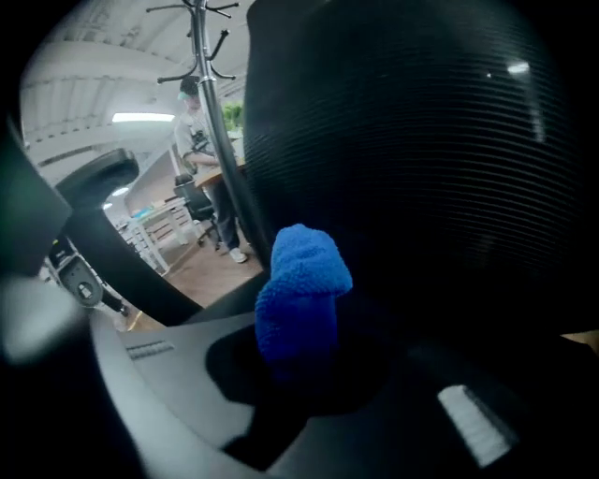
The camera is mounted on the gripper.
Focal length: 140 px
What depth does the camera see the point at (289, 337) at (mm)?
61 millimeters.
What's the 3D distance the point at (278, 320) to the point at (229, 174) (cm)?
38.7 centimeters.
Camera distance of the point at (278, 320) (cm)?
6.1 centimeters.
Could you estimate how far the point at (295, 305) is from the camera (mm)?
62 millimeters.
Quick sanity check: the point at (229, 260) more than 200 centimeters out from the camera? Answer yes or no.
No.
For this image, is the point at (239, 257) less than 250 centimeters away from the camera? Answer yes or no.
Yes.
